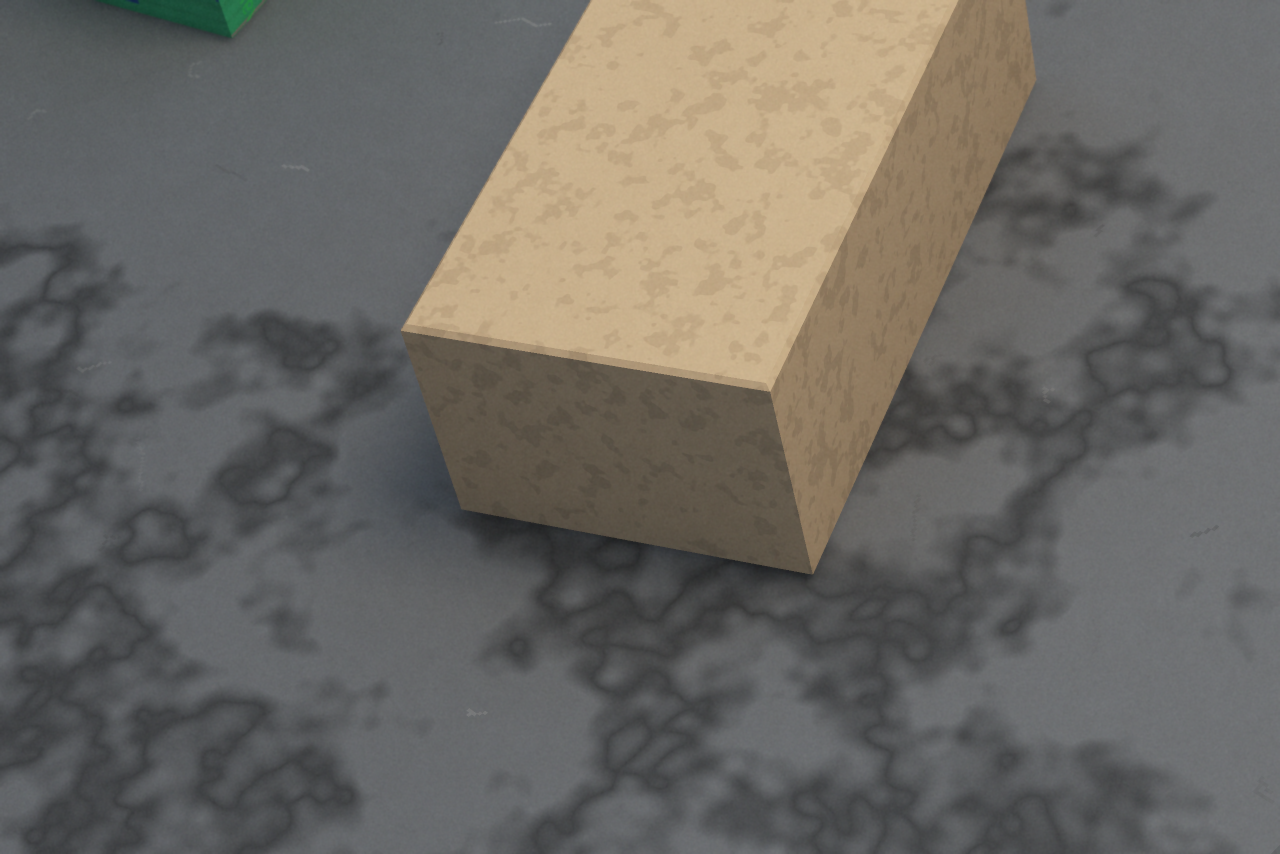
### So which is further, the box at 713,263 or point 398,129?
Point 398,129 is deeper.

### Is point 577,221 less than 10 inches out from the lens?
no

### Give me the range from the camera to point 416,539.
That's 21.0 inches.

### At what distance from the camera does point 215,840 appear?
It's roughly 19.7 inches from the lens.

### Point 491,489 is how far from the camera?
It's about 20.8 inches away.

### quick q: point 841,494 under 30 inches from the cam?
yes

### Compute the norm of the vector from point 398,129 to the box at 713,263.
approx 4.5 inches

